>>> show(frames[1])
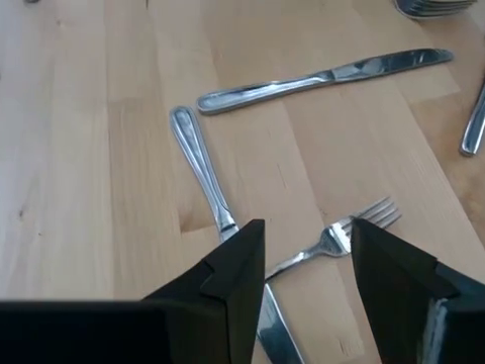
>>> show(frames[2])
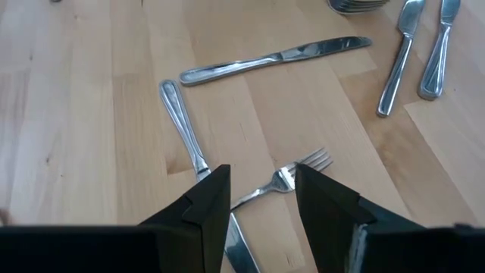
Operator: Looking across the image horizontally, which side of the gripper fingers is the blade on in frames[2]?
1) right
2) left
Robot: 1) right
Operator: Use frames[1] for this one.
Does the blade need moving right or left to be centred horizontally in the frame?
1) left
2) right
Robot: 1) left
